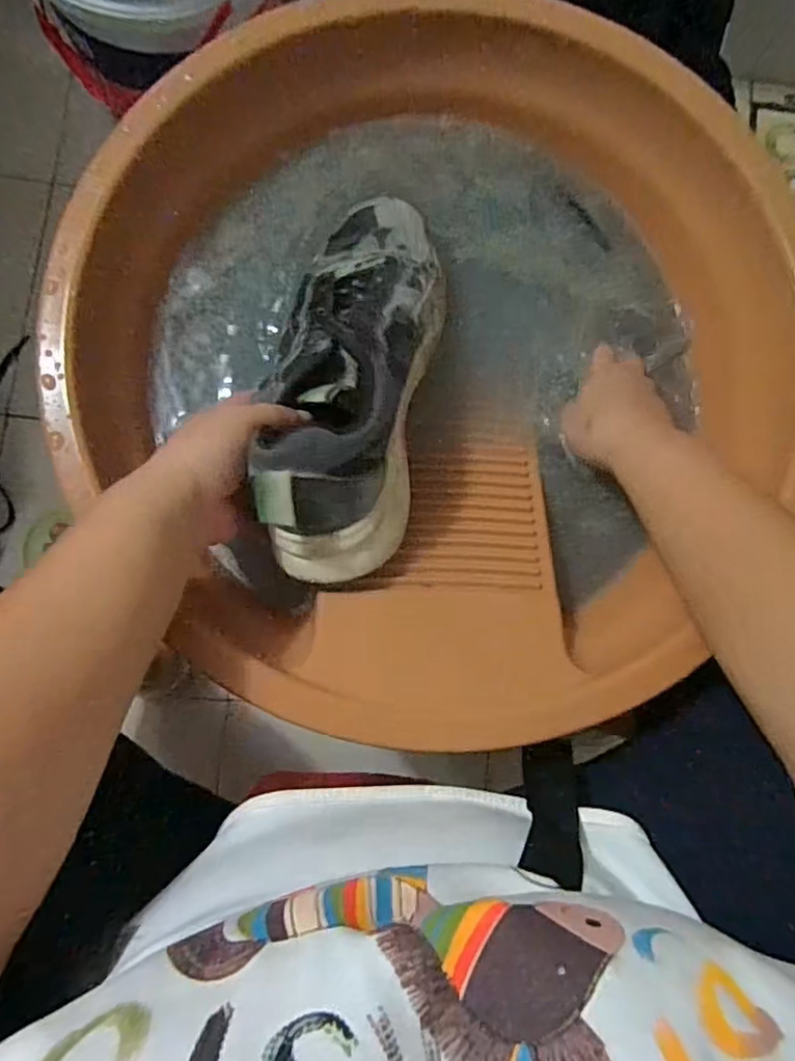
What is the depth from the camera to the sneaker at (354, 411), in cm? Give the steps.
Edge pixels: (383, 198), (313, 585)
True span across the line of sight ≈ 25.3 cm
Apparent span = √((383 - 313)² + (585 - 198)²) = 393 px
Focal length ≈ 620 px
Depth = focal length × true span / apparent span = 620 × 25.3 / 393 = 39.9 cm
